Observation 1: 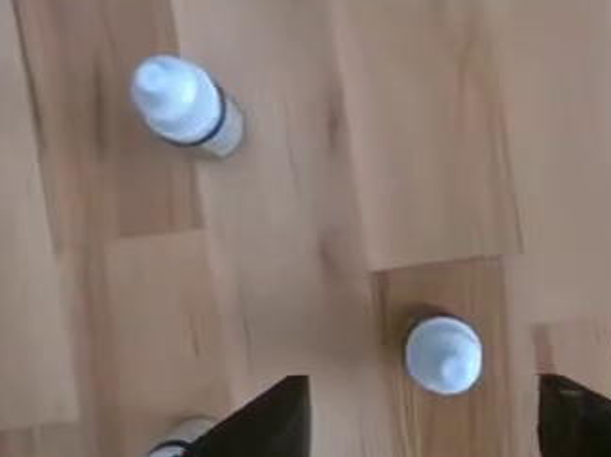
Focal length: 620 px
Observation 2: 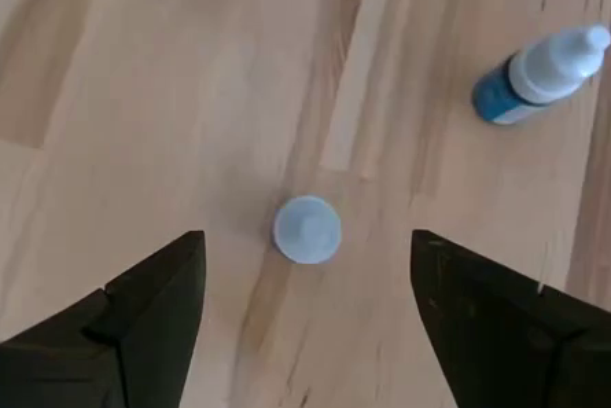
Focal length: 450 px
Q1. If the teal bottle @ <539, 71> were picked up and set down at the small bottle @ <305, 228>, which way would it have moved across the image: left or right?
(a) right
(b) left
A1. b

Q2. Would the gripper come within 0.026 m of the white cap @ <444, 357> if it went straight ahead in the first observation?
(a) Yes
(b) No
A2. a

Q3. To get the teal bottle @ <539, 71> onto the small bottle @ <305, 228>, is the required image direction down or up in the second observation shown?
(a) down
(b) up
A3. a

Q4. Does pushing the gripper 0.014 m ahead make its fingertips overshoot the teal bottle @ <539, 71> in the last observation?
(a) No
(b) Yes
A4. a

